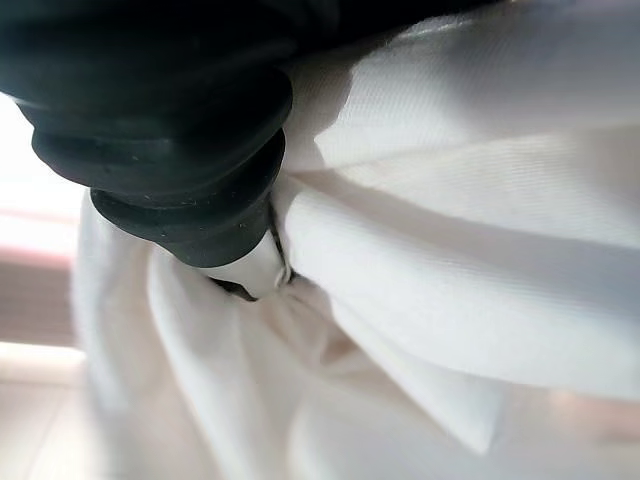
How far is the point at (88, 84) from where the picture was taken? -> Seen from the camera, the point at (88, 84) lies at a depth of 6.3 cm.
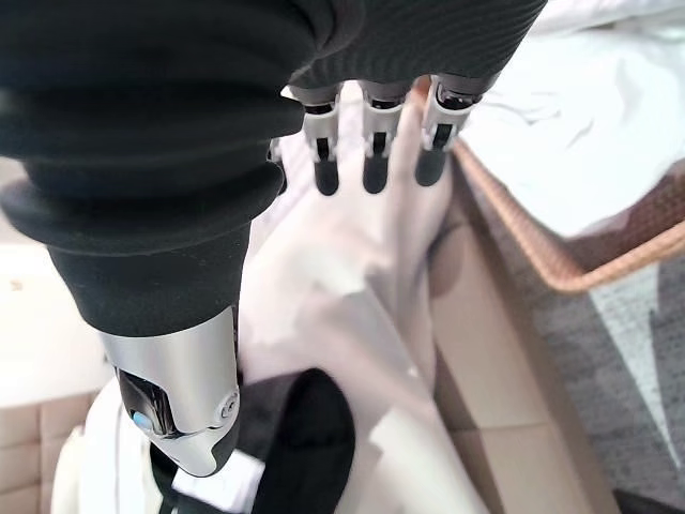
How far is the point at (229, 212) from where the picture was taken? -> Seen from the camera, the point at (229, 212) lies at a depth of 7.1 cm.
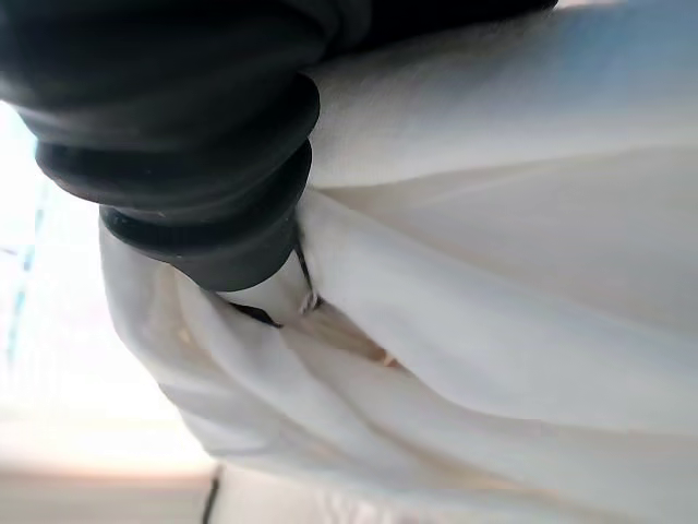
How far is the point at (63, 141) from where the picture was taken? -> Seen from the camera, the point at (63, 141) lies at a depth of 7.4 cm.
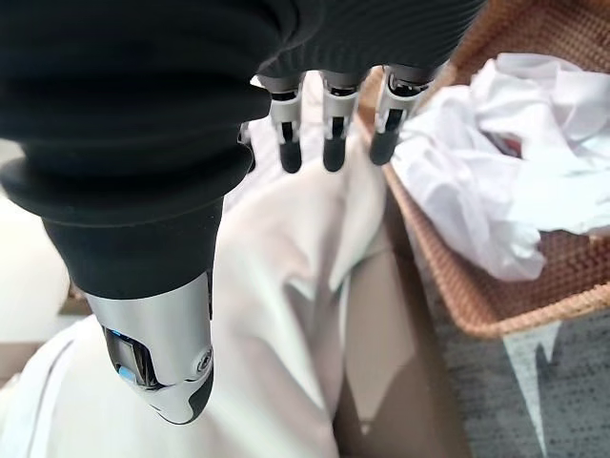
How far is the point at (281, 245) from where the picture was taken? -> Seen from the camera, the point at (281, 245) lies at a depth of 29.6 cm.
